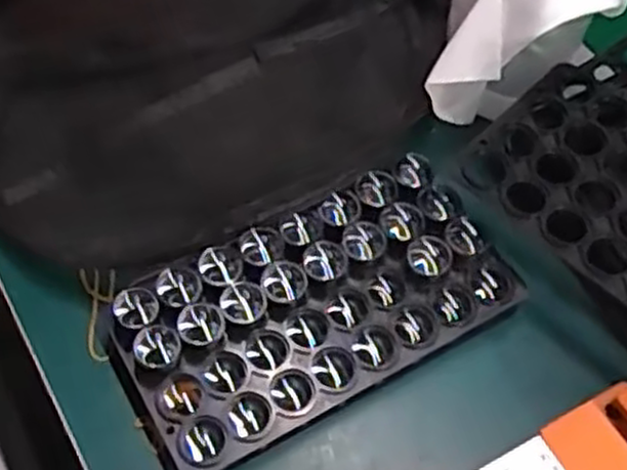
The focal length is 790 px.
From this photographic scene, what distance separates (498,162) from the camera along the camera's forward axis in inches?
16.14

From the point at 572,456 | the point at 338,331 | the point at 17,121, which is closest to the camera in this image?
the point at 572,456

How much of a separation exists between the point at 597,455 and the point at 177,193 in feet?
0.798

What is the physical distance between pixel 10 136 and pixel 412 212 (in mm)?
227

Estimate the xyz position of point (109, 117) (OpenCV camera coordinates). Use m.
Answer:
(-0.118, -0.068, 0.445)

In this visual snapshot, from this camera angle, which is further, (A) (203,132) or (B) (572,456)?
(A) (203,132)

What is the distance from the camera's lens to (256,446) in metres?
0.366

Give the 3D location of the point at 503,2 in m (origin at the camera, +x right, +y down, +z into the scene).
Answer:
(0.095, -0.118, 0.411)

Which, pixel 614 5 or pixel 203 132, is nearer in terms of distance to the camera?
pixel 614 5

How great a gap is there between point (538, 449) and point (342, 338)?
0.331 feet

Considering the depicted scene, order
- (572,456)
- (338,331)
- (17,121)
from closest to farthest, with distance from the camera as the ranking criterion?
(572,456) < (338,331) < (17,121)

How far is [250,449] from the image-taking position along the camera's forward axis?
363 mm

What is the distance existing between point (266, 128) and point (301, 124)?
2.2cm

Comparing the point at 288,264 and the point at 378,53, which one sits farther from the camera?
the point at 378,53

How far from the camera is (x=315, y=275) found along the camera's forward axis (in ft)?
1.306

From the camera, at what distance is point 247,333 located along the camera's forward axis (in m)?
0.386

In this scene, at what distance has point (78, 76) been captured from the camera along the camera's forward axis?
0.463m

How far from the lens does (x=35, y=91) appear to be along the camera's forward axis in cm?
45.4

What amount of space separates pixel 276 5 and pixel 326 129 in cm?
9.1

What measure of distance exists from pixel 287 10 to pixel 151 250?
0.187m

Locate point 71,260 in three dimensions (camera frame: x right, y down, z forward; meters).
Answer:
(-0.128, 0.014, 0.407)

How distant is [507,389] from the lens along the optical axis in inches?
16.26

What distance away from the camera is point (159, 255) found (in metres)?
0.404
